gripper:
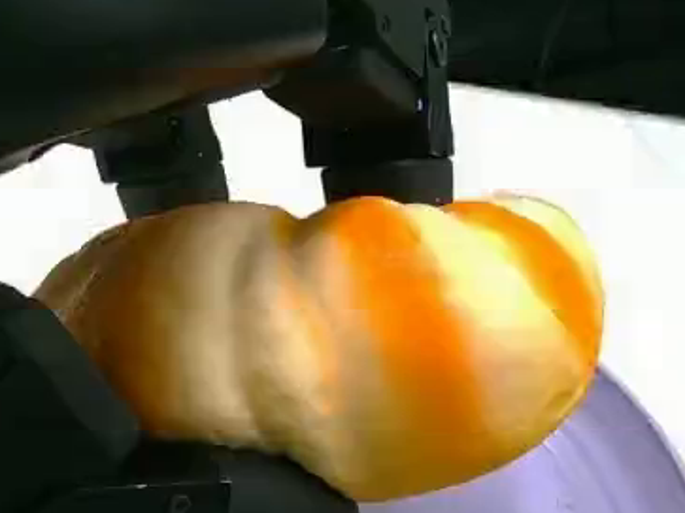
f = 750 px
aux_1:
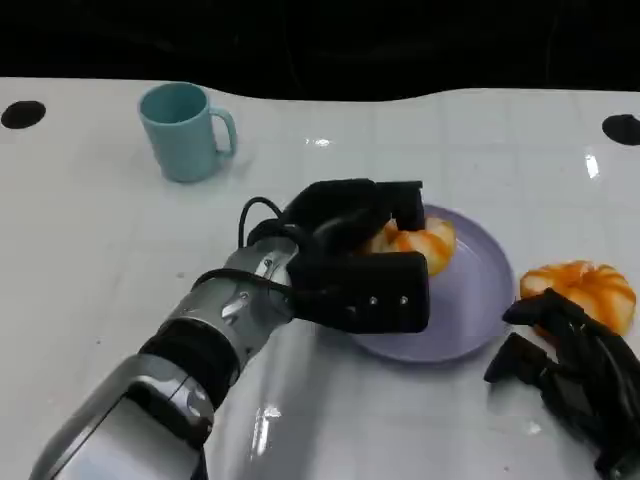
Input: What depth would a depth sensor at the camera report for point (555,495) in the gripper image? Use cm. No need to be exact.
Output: ~23cm.
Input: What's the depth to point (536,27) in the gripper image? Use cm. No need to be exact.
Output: ~71cm.
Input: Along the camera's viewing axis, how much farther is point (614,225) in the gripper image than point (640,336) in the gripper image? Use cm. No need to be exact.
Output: ~7cm.
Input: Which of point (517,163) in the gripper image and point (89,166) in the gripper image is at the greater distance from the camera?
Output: Point (517,163) in the gripper image.
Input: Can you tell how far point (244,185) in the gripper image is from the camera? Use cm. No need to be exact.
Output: ~36cm.
